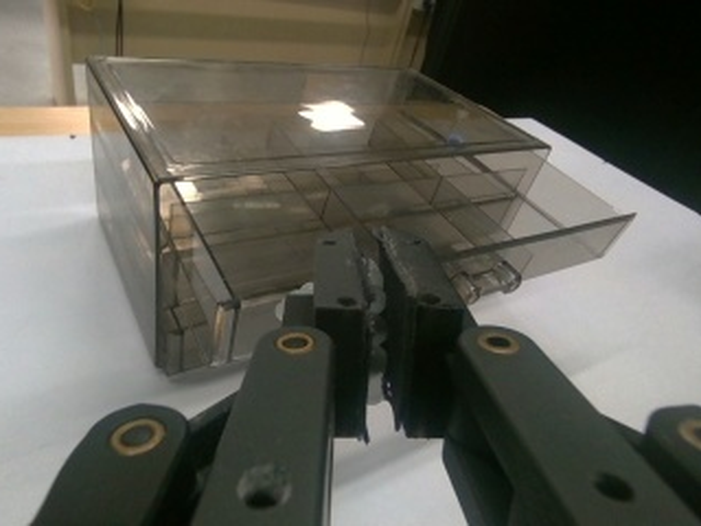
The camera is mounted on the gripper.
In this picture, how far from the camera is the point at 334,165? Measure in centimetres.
20.3 cm
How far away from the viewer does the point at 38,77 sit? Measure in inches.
75.5 in
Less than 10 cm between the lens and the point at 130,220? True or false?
false
